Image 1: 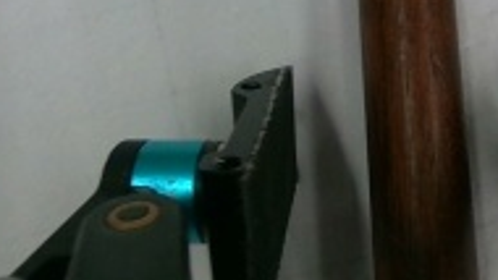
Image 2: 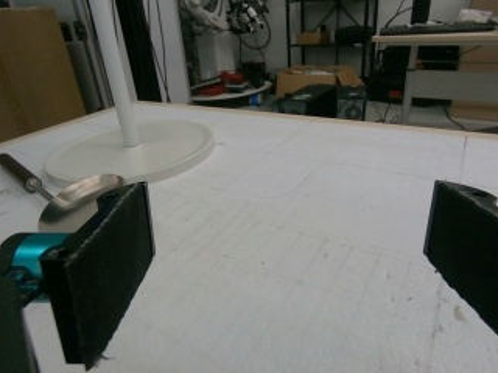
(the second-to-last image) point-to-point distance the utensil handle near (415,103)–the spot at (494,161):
2.4 cm
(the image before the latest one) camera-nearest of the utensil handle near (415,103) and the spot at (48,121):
The utensil handle near (415,103)
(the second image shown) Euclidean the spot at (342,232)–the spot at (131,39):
134.4 cm
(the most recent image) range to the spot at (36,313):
21.4 cm
